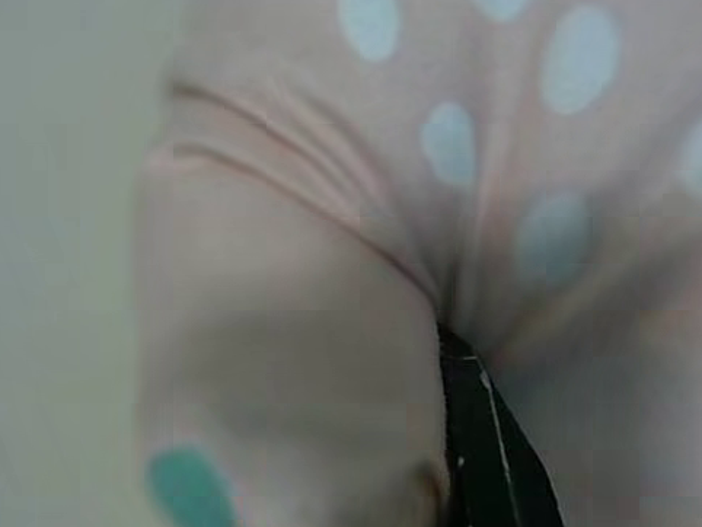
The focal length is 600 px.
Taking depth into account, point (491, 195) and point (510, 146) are 0.7 cm apart.
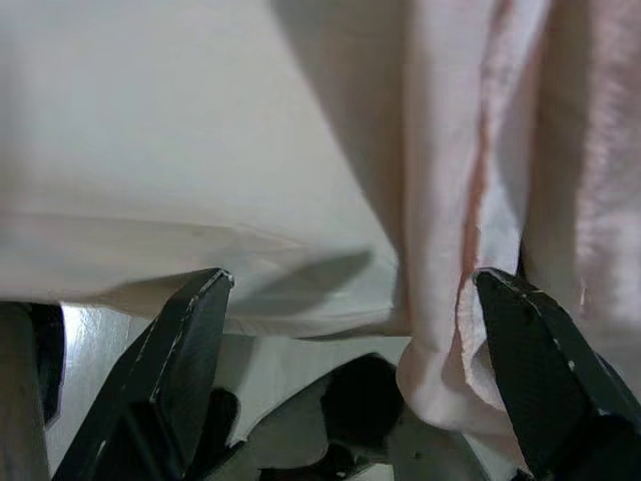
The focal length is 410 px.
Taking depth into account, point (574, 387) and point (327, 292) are 7.9 cm apart.
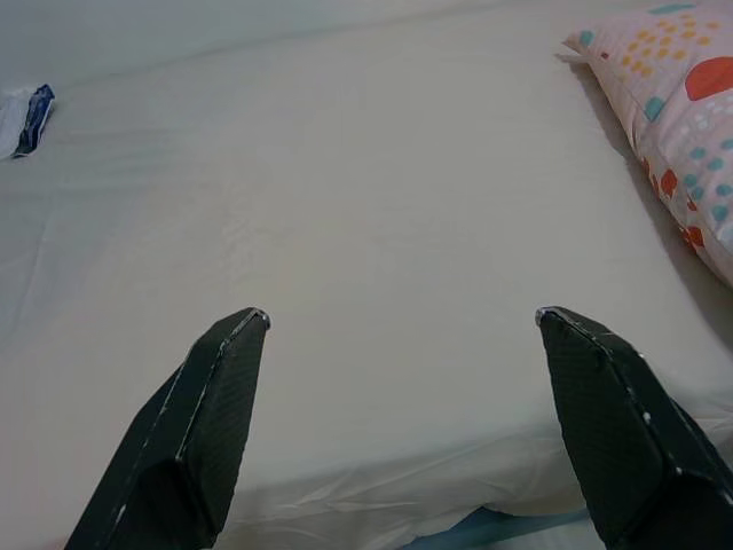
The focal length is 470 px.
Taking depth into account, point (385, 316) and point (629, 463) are 38.4 cm apart.
